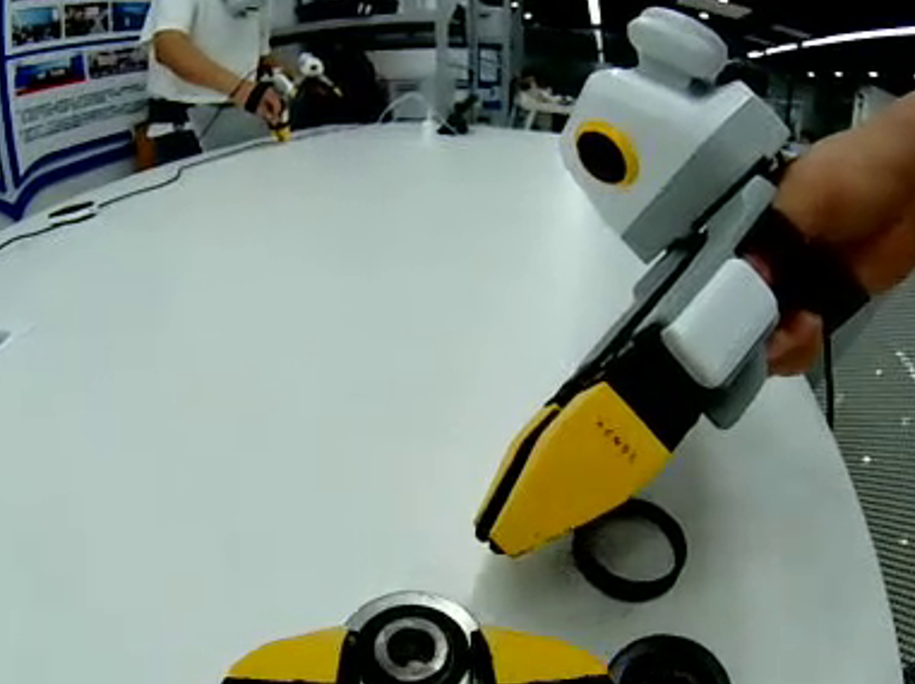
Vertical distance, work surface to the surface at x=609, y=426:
70 mm
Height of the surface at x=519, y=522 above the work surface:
48 mm
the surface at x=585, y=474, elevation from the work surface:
60 mm
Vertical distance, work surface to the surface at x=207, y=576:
0 mm
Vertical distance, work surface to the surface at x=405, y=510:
0 mm
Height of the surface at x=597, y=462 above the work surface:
63 mm
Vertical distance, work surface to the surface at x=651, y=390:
78 mm
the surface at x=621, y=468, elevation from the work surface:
62 mm
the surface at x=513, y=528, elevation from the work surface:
46 mm
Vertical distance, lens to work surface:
148 mm
